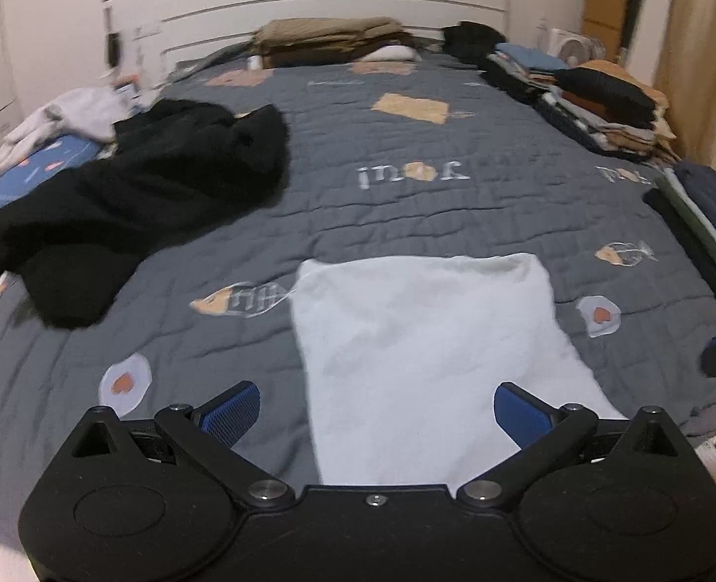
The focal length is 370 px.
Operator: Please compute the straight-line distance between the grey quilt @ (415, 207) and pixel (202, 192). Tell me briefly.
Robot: Looks like 313 mm.
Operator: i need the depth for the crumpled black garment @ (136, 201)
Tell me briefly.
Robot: Its depth is about 408 mm.
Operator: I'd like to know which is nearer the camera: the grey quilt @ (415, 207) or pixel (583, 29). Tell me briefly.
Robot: The closer one is the grey quilt @ (415, 207).
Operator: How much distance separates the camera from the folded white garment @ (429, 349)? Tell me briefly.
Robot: It's roughly 325 mm from the lens.
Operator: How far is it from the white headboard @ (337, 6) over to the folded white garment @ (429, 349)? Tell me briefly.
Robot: 1717 mm
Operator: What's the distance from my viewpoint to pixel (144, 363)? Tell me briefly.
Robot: Roughly 340 mm from the viewpoint.
